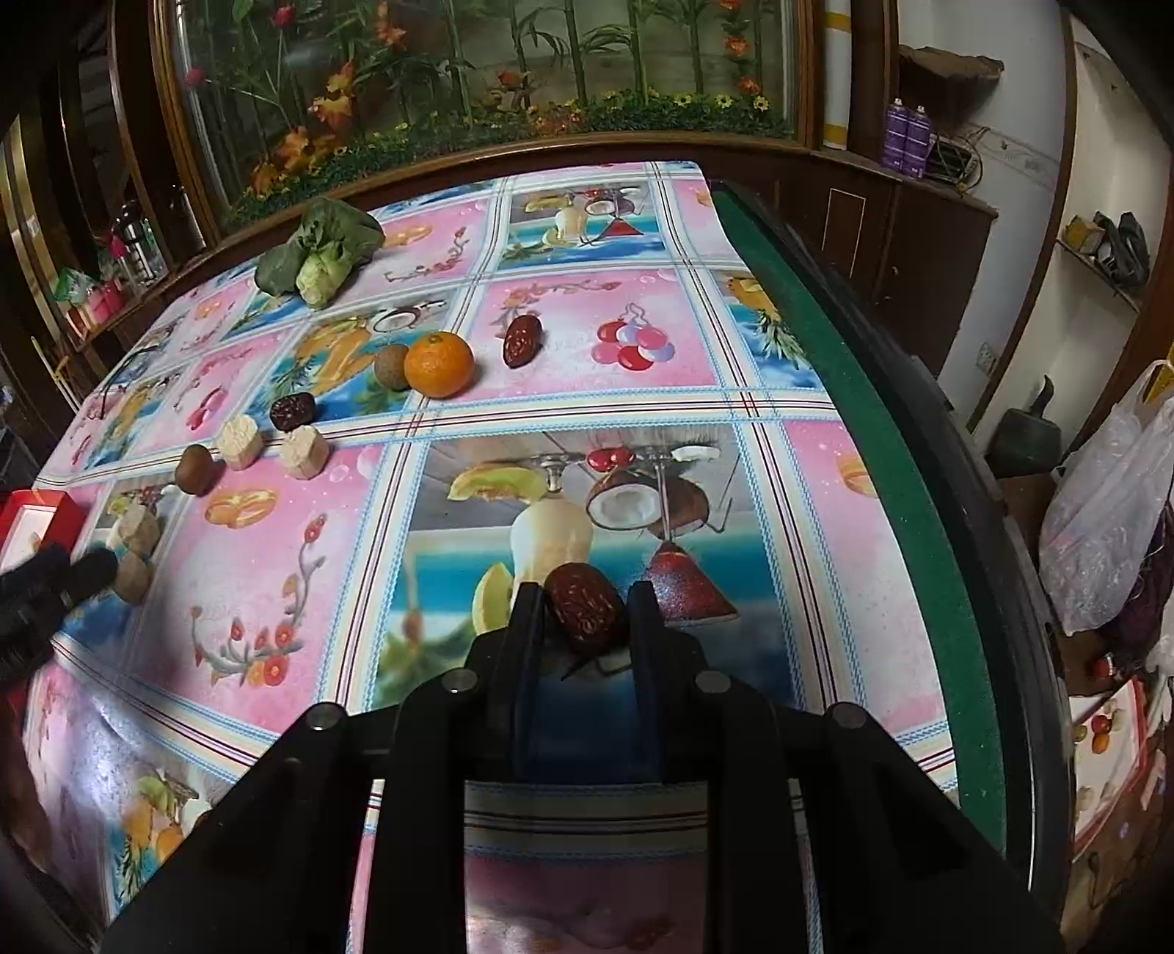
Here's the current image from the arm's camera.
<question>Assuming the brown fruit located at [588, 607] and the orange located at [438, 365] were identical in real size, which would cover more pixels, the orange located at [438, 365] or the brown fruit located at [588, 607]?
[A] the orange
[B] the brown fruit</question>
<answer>[B]</answer>
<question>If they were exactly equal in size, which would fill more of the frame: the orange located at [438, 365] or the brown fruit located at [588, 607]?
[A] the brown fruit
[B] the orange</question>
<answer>[A]</answer>
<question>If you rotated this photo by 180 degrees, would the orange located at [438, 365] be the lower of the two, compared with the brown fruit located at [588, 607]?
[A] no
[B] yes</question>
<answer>[B]</answer>
